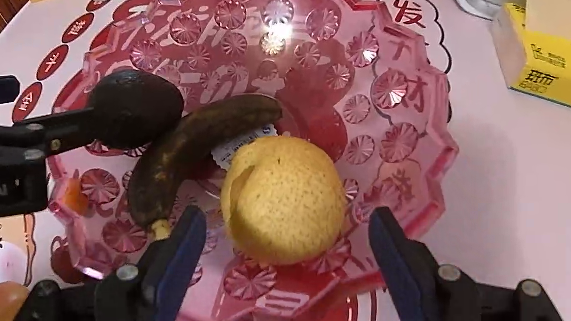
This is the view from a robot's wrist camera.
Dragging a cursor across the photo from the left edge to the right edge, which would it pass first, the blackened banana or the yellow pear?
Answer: the blackened banana
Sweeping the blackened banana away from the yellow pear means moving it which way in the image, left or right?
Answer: left
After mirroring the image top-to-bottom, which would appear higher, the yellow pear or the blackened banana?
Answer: the yellow pear
